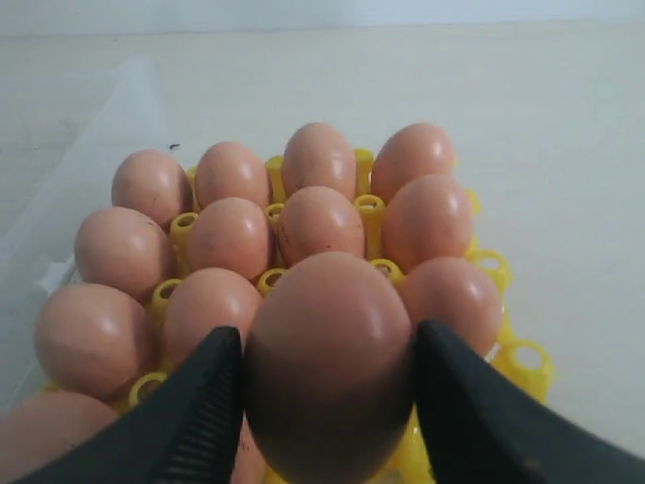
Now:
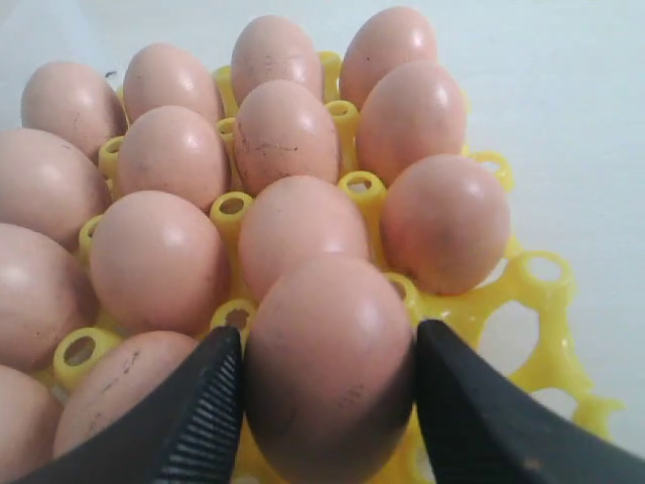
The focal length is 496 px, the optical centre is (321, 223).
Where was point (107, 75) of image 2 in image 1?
[171, 146]
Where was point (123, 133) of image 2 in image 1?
[191, 210]
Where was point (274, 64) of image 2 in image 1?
[318, 164]
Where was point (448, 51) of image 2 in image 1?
[469, 148]
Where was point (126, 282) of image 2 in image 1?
[191, 340]
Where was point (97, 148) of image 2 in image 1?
[169, 221]
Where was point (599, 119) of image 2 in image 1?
[598, 221]
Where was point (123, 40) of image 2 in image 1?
[189, 117]
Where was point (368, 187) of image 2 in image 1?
[389, 271]
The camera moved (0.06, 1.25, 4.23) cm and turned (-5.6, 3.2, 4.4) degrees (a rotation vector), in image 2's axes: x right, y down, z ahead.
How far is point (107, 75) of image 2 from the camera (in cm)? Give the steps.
Match in image 1: (171, 146)
Lens distortion: small
Without the rotation = (171, 146) rotated by (5.6, -3.2, -4.4) degrees = (129, 107)
Parallax in y = 107 - 75 = 32 px
Pixels from centre = 107 - 223 = -116 px
Depth = (focal length × move down - pixels from centre × move ahead) / parallax = (496 × 1.25 - (-116) × 4.23) / 32 = (620 - (-490.68)) / 32 = 1110.68 / 32 = 34.7 cm
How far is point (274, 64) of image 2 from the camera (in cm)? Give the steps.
Match in image 1: (318, 164)
Lens distortion: small
Without the rotation = (318, 164) rotated by (5.6, -3.2, -4.4) degrees = (283, 115)
Parallax in y = 115 - 64 = 51 px
Pixels from centre = 115 - 223 = -108 px
Depth = (focal length × move down - pixels from centre × move ahead) / parallax = (496 × 1.25 - (-108) × 4.23) / 51 = (620 - (-456.84)) / 51 = 1076.84 / 51 = 21.1 cm
